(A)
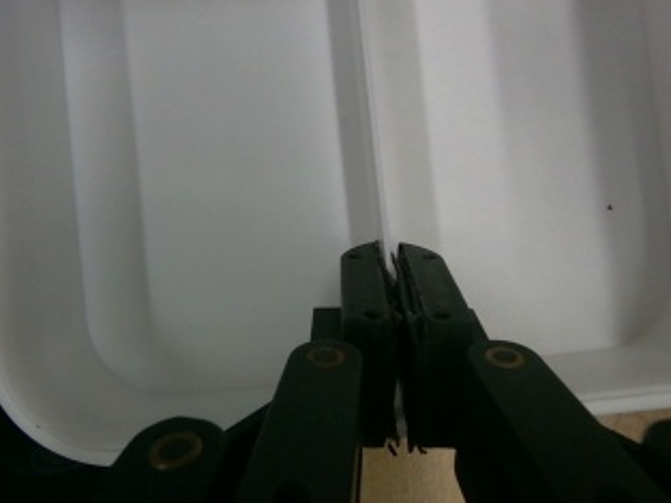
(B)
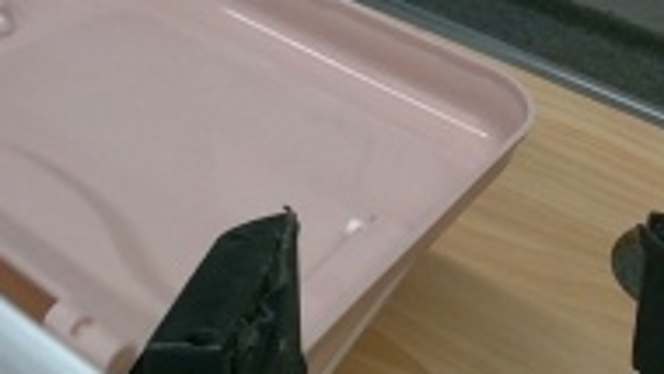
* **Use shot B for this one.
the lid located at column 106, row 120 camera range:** 27 centimeters
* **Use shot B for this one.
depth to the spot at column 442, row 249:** 33 centimeters
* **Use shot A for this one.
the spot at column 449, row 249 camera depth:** 16 centimeters
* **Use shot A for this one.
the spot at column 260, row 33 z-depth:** 16 centimeters
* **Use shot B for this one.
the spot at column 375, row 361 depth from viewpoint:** 30 centimeters
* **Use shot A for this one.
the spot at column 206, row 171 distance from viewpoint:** 16 centimeters
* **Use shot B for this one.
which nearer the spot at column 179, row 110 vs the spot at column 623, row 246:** The spot at column 179, row 110
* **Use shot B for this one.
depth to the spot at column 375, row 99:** 27 centimeters
